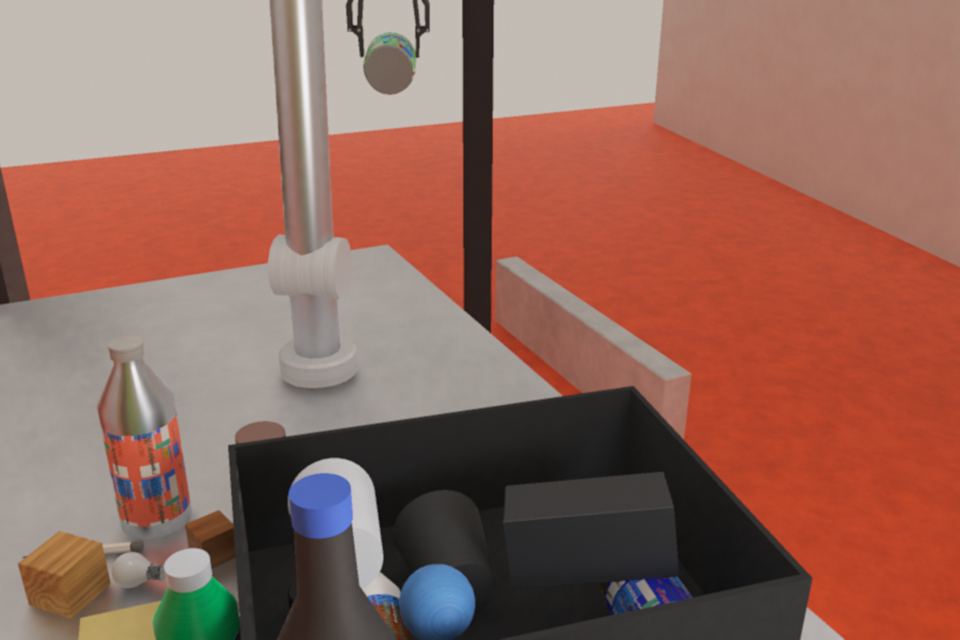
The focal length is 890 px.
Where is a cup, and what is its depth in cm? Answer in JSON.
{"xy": [446, 539], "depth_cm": 75.2}
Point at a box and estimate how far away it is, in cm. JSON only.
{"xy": [590, 531], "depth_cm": 70.5}
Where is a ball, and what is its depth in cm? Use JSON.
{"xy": [436, 603], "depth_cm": 64.1}
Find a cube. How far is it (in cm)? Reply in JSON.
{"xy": [64, 574], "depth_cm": 75.4}
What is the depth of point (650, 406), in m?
0.869
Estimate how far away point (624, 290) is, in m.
3.074
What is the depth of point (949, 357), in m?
2.618
